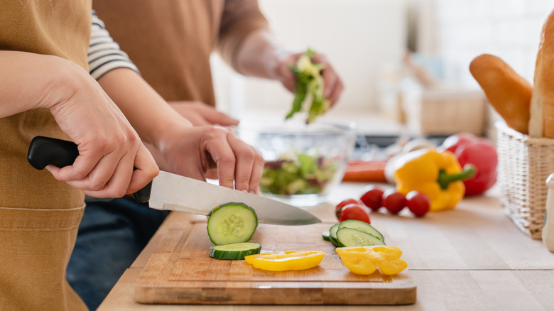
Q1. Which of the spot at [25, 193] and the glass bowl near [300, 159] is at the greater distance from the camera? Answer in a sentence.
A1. That's the glass bowl near [300, 159].

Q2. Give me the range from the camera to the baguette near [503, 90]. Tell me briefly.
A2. 123.4cm or so.

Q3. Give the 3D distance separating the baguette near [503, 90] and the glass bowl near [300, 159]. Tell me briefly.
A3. ~35.6cm

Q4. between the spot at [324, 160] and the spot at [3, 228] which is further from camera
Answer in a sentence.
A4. I'd go with the spot at [324, 160].

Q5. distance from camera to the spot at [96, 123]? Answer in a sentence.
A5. The camera is 95.7cm from the spot at [96, 123].

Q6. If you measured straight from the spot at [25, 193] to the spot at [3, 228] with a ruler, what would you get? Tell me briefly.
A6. Somewhere around 4.9cm.

